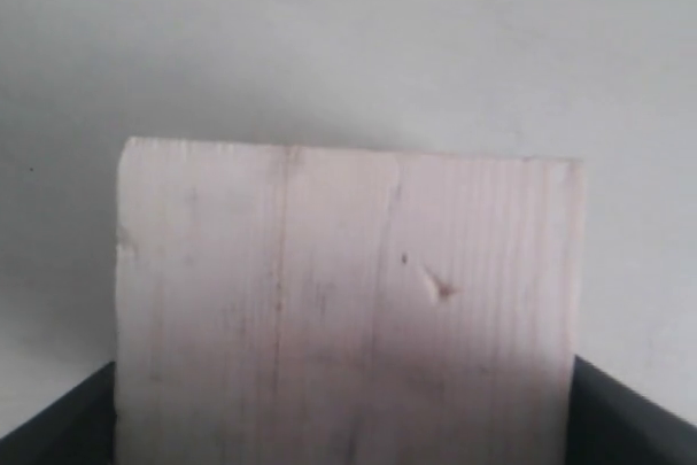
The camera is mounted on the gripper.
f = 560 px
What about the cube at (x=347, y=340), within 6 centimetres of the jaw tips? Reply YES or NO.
YES
